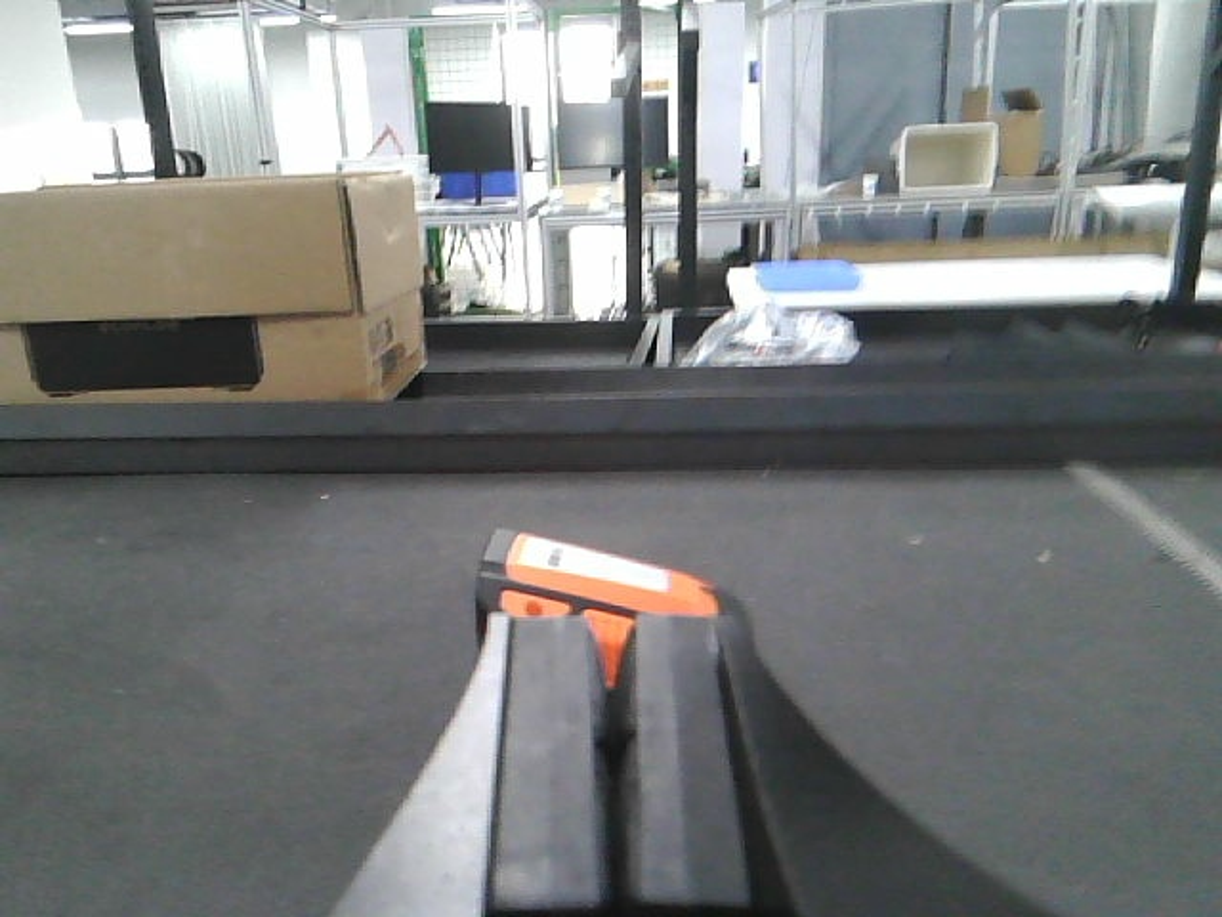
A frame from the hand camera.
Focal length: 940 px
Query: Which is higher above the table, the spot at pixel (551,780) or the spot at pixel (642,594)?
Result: The spot at pixel (551,780).
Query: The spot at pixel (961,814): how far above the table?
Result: Approximately 0.000 m.
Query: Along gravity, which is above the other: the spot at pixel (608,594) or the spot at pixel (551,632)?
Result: The spot at pixel (551,632).
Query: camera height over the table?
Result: Approximately 0.337 m.
